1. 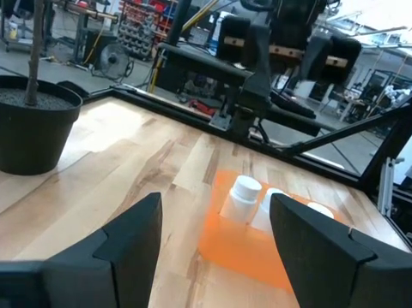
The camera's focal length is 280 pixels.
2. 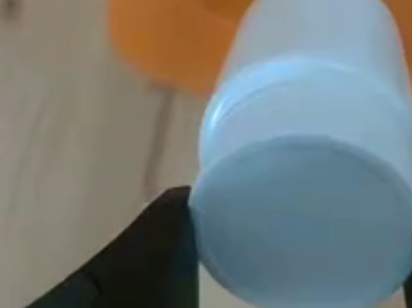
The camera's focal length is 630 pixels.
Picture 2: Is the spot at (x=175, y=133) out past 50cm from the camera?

No

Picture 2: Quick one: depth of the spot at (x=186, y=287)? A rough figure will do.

9cm

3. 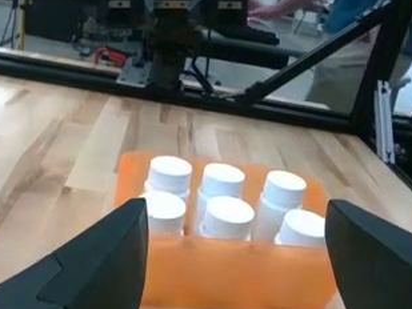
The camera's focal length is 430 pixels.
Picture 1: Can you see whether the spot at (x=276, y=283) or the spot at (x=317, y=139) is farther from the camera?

The spot at (x=317, y=139)

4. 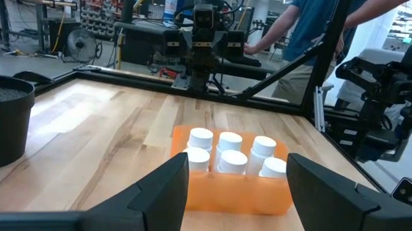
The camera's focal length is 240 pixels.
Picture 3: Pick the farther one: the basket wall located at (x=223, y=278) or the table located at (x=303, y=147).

The table

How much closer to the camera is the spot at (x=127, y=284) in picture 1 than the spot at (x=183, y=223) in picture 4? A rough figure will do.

23cm

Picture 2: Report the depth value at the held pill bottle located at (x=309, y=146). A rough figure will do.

9cm

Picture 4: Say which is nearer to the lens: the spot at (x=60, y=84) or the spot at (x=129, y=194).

The spot at (x=129, y=194)

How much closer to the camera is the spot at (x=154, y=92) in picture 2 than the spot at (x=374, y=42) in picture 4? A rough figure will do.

218cm

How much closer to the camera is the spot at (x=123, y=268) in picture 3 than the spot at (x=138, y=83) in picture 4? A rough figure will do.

67cm

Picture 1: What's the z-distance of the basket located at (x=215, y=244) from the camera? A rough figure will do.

30cm

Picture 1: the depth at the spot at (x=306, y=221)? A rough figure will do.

8cm

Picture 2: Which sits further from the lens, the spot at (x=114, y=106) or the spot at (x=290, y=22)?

The spot at (x=114, y=106)

